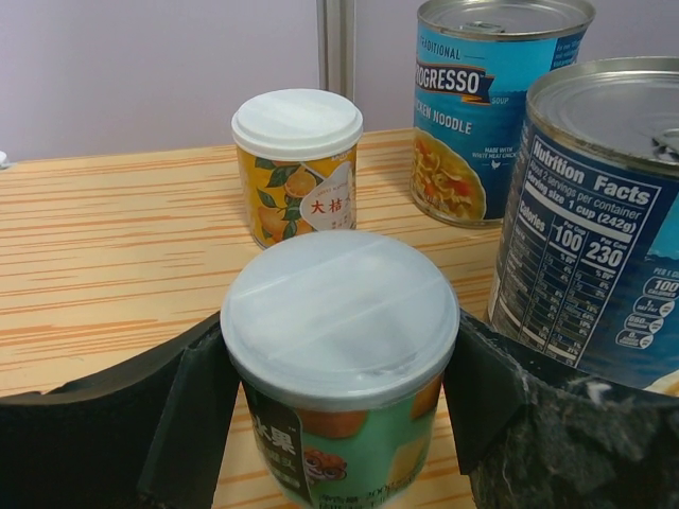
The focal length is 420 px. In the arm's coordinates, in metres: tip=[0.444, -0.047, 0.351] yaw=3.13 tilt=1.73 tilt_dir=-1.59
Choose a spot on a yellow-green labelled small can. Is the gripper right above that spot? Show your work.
Yellow-green labelled small can: pixel (295, 135)
Going straight down, the gripper lands at: (341, 311)
Error right in the picture ≈ -0.022 m
Error up in the picture ≈ 0.086 m
Picture right, in the arm's axes = (cos(yaw), sin(yaw)) = (cos(3.13), sin(3.13)) = (-1.000, 0.012)
Picture up, in the arm's axes = (-sin(yaw), cos(yaw)) = (-0.012, -1.000)
Move = error right * picture right + error up * picture up = -0.022 * (-1.000, 0.012) + 0.086 * (-0.012, -1.000) = (0.021, -0.086) m
Target = tip + move = (0.444, -0.047) + (0.021, -0.086) = (0.465, -0.133) m
Distance to move = sqrt(0.021^2 + (-0.086)^2) = 0.089 m
Lined up (within 0.02 m)? 0.089 >= 0.02, so no
